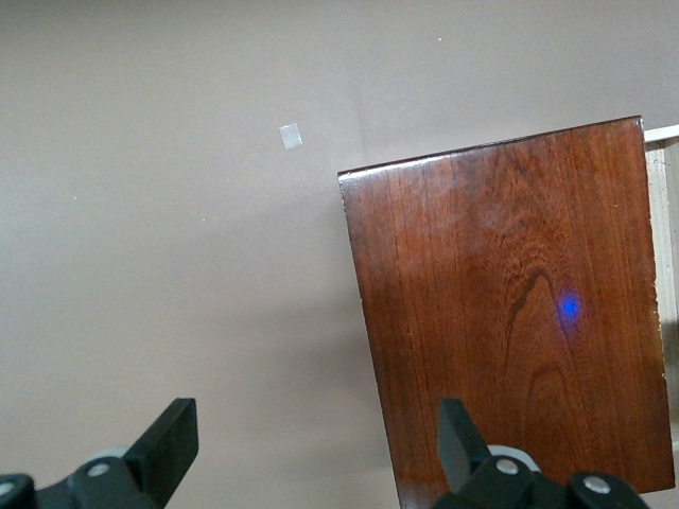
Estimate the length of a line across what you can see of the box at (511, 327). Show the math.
Real size ≈ 25.3 cm
Endpoints: (371, 354), (656, 301)
Apparent size = √((656 - 371)² + (354 - 301)²) = 290 px
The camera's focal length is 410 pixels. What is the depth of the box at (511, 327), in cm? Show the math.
Depth = focal length · real size / apparent size = 410 · 25.3 / 290 = 35.8 cm
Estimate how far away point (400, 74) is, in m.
0.535
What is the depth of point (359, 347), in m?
0.584
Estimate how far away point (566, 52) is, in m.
0.525
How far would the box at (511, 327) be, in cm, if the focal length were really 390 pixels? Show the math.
Depth = focal length · real size / apparent size = 390 · 25.3 / 290 = 34.0 cm
